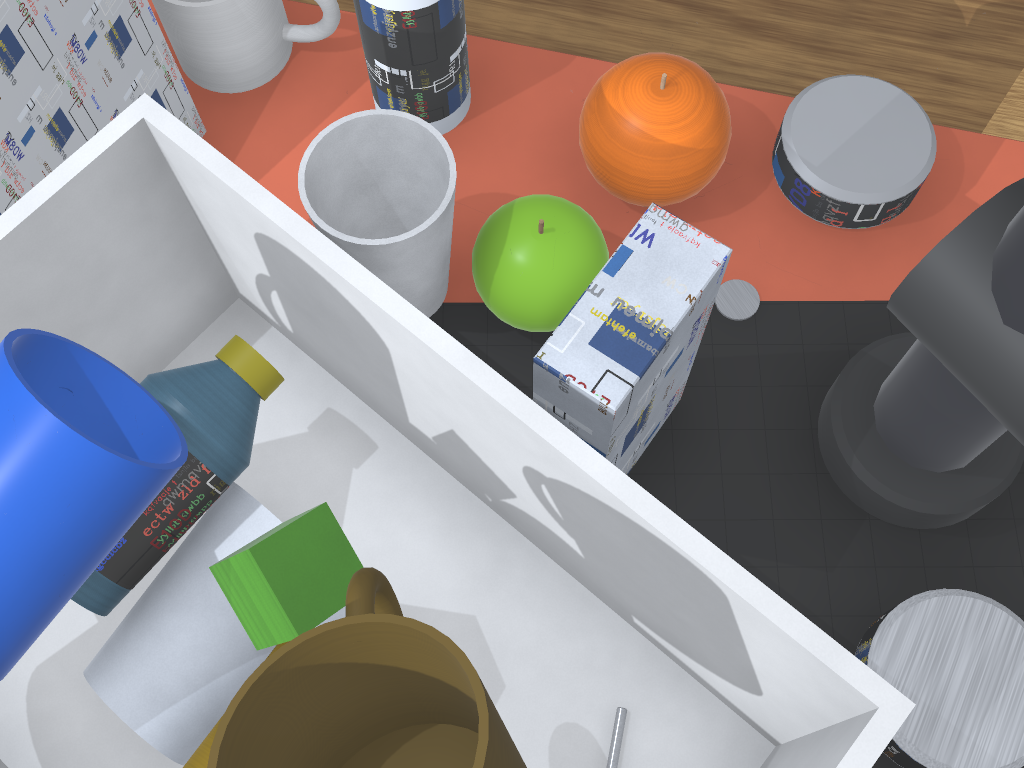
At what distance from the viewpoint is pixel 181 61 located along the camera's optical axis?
2.185ft

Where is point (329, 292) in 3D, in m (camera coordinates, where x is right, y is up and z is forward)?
(-0.076, 0.038, 0.468)

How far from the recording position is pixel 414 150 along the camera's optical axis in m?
0.55

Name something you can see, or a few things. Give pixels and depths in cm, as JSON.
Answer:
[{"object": "coin", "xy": [737, 300], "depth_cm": 61.6}, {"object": "cup", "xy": [385, 198], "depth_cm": 59.2}]

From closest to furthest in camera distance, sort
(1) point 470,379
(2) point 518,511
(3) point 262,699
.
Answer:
(3) point 262,699 < (1) point 470,379 < (2) point 518,511

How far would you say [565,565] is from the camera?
0.55m

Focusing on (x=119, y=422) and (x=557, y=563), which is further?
(x=557, y=563)

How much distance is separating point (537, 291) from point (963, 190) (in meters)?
0.27

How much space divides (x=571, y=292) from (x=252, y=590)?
22.3 centimetres

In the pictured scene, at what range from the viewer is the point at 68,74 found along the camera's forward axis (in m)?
0.52

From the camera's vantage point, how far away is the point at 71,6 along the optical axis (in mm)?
506

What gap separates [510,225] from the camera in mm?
565

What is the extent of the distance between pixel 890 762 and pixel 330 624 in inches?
11.94

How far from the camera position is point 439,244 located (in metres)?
0.54

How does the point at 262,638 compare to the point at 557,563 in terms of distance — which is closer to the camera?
the point at 262,638

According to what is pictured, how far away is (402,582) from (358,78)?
31.0 cm

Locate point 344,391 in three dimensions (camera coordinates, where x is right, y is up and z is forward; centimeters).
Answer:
(-8.9, -0.4, 59.8)

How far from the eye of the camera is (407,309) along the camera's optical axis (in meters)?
0.43
